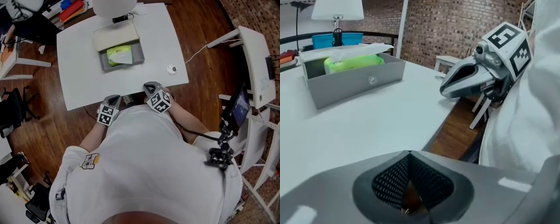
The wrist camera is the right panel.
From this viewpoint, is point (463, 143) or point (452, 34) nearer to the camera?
point (463, 143)

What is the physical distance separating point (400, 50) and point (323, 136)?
2611 millimetres

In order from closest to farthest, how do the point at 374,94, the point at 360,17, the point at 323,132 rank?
the point at 323,132
the point at 374,94
the point at 360,17

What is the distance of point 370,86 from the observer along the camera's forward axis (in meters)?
0.202

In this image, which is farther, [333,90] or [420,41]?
[420,41]

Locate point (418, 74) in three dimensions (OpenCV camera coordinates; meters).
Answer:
(-0.002, -0.146, 0.371)

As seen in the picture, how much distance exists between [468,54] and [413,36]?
1286mm

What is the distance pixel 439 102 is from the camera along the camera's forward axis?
0.233 m

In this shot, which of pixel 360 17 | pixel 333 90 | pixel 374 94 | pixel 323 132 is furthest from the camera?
pixel 360 17

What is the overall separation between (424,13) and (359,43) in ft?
5.991

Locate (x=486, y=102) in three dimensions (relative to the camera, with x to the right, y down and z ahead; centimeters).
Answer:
(84.8, -10.7, 116.2)

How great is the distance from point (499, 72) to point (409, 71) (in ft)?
1.028

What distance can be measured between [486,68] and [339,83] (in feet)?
0.882

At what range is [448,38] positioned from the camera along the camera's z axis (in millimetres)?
1613

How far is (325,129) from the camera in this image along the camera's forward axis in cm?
10.6

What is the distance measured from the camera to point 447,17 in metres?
1.401

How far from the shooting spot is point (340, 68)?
139mm

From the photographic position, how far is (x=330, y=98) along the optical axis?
134 millimetres

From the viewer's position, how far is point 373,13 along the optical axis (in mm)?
2036

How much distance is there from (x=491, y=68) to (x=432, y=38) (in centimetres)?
214.8

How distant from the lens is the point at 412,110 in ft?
0.610

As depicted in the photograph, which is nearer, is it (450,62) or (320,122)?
(320,122)

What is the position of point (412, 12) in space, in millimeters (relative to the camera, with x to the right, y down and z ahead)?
(-112, -2212, 1615)
